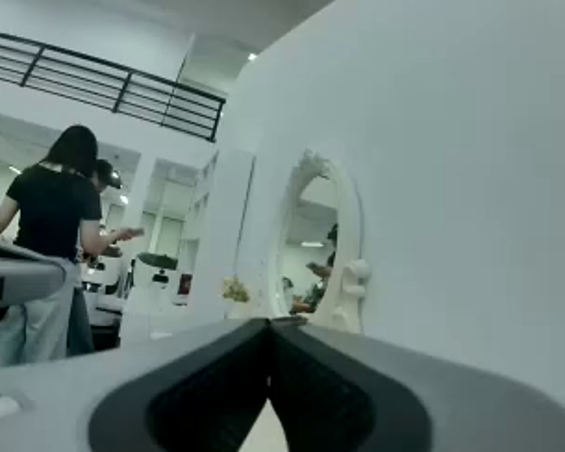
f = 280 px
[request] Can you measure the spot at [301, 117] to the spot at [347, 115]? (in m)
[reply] Just about 0.403 meters.
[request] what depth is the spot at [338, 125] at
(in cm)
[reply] Roughly 101.2 centimeters.
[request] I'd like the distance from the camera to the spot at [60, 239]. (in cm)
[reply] The depth is 111.2 centimeters.
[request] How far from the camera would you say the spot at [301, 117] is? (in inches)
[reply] About 51.9 inches from the camera.
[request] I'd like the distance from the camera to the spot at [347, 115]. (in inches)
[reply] I'd estimate 38.1 inches.
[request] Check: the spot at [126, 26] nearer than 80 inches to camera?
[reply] no
